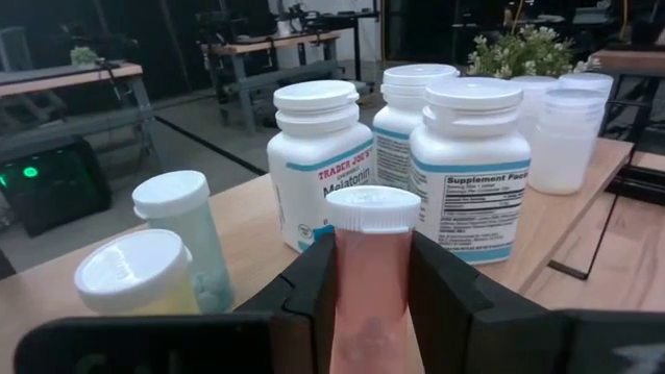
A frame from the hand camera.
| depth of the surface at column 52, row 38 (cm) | 282.8 |
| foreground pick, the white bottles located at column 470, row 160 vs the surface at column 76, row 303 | white bottles located at column 470, row 160 |
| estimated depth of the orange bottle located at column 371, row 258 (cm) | 9.1 |
